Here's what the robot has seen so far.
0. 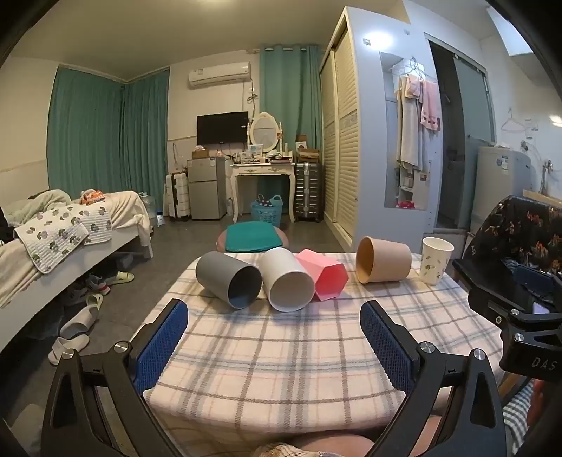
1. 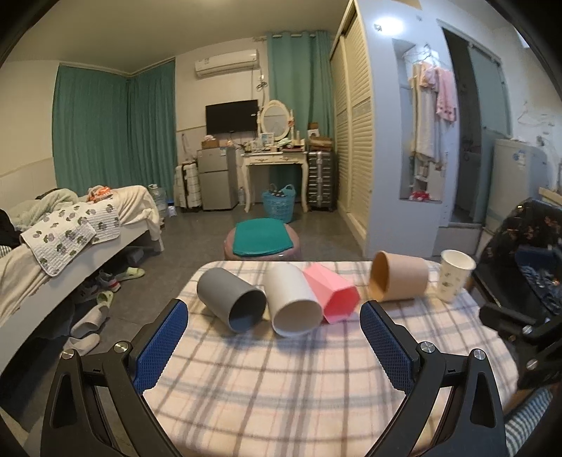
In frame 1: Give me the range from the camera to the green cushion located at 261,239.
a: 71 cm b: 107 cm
a
